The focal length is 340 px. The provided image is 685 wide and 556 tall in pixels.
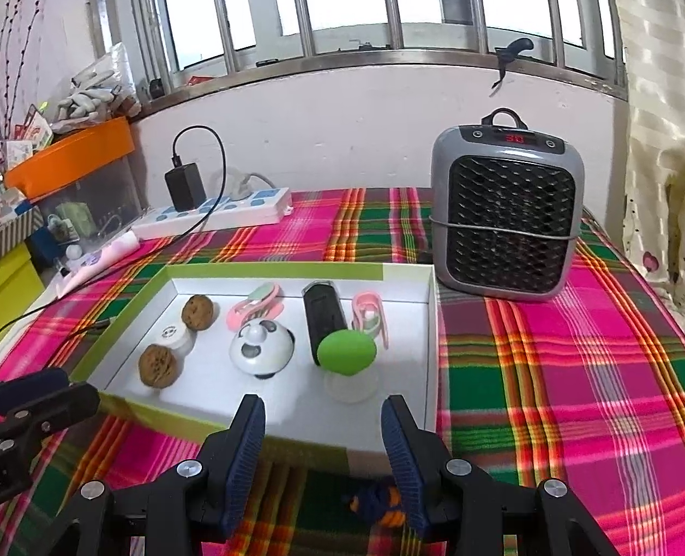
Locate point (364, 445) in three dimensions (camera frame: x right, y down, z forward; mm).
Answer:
(13, 89, 163)

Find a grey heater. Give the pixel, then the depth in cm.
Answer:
(507, 221), 21.3 cm

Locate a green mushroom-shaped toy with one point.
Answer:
[348,350]

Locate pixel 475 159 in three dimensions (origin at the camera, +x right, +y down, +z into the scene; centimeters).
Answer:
(8.9, -8.1, 20.3)

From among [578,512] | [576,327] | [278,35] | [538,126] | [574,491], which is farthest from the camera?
[278,35]

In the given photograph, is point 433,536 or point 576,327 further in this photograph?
point 576,327

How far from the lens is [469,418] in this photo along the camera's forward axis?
0.169 m

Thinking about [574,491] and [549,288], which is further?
[549,288]

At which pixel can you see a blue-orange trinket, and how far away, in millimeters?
[380, 501], 122 millimeters

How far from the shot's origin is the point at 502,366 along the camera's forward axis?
198 millimetres

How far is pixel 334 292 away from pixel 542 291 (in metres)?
0.161

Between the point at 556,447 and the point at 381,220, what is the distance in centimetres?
31.3

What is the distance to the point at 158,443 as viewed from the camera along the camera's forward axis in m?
0.168

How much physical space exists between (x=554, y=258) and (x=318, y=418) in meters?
0.197

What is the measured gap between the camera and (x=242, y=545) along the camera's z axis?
0.117m

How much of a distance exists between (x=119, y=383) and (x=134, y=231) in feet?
1.065

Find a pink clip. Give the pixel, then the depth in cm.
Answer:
[369,307], 23.6 cm

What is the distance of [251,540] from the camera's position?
119 millimetres

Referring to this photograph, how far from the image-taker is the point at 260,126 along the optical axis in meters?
0.527

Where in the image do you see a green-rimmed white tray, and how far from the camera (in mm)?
(268,269), 265 mm

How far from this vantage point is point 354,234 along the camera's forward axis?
37.5 centimetres

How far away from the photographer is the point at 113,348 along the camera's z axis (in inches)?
8.53
